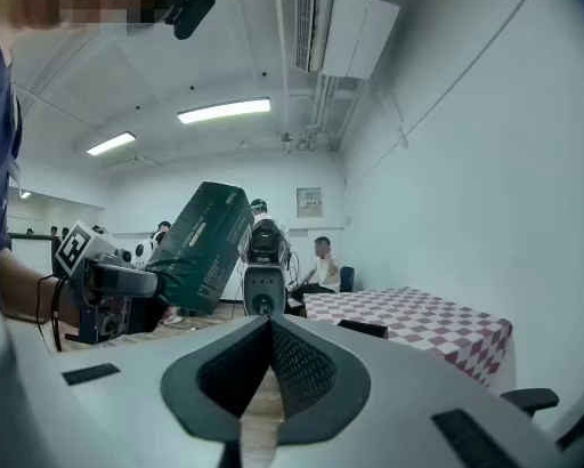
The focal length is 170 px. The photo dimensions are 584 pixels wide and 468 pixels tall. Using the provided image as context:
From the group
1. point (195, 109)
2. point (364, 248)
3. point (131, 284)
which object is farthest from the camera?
point (364, 248)

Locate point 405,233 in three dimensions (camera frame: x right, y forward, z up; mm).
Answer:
(1095, 1535, 2)

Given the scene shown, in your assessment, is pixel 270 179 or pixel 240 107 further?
pixel 270 179

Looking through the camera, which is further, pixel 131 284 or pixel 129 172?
pixel 129 172

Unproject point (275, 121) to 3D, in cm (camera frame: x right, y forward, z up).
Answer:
(-24.6, 262.4, 192.6)

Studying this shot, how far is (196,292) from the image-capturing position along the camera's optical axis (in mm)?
163

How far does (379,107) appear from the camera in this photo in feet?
5.388

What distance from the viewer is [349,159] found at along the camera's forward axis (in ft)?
9.316

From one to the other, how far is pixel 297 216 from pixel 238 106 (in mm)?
2021

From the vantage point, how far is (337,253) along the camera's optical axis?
317.2cm

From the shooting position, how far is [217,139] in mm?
2868

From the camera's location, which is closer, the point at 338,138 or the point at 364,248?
the point at 364,248

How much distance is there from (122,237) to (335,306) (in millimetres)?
4807

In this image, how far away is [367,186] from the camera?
7.519 ft

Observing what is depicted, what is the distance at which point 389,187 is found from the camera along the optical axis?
1762mm

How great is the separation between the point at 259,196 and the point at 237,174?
2.168ft

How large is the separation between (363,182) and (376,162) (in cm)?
47.8

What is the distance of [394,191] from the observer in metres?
1.679

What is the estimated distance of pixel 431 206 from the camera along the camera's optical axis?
116.1 cm

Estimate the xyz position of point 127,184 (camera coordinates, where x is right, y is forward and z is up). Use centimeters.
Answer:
(-410.8, 310.4, 125.6)

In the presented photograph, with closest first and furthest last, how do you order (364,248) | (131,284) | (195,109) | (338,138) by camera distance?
(131,284) < (195,109) < (364,248) < (338,138)

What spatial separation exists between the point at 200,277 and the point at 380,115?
2335 mm

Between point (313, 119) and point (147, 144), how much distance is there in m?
3.295
